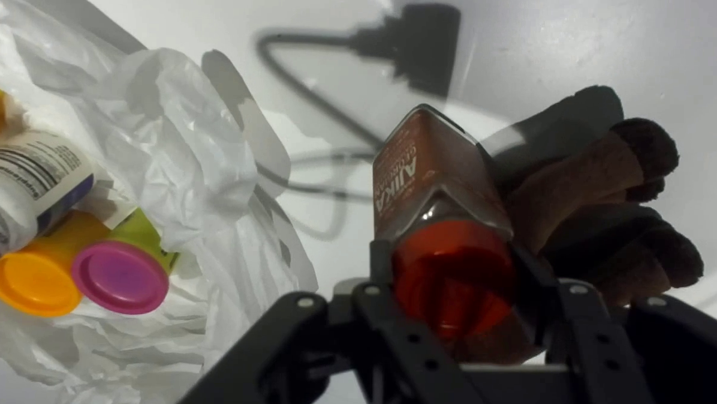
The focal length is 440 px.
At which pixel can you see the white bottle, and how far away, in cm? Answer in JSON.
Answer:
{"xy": [50, 164], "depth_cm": 24.0}

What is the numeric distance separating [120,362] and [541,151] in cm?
30.6

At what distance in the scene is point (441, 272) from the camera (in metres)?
0.15

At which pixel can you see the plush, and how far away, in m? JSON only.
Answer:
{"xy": [583, 181], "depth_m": 0.202}

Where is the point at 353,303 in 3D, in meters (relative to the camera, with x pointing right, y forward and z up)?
(-0.001, 0.121, -0.028)

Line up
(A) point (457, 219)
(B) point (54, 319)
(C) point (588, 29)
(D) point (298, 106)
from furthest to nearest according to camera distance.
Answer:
(B) point (54, 319)
(D) point (298, 106)
(C) point (588, 29)
(A) point (457, 219)

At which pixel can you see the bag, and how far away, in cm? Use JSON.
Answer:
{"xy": [217, 217], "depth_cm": 22.9}

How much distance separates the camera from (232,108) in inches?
9.70

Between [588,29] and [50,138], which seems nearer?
[588,29]

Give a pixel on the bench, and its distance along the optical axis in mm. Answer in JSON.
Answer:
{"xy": [697, 61], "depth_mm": 210}

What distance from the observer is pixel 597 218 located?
26.0 cm

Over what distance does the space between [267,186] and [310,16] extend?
0.10m

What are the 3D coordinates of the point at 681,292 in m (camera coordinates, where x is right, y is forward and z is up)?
(0.215, 0.287, -0.060)

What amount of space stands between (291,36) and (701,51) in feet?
0.65

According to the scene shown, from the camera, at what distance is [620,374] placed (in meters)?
0.08

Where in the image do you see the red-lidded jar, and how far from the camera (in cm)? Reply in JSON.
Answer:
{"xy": [430, 170], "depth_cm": 17.6}

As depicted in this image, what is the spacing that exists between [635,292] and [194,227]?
0.23 metres

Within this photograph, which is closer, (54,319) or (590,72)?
(590,72)

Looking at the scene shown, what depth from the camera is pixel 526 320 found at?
5.75 inches

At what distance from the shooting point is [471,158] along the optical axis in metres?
0.21

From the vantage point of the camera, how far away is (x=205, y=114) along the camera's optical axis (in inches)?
8.40

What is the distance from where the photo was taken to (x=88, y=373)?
30.0cm
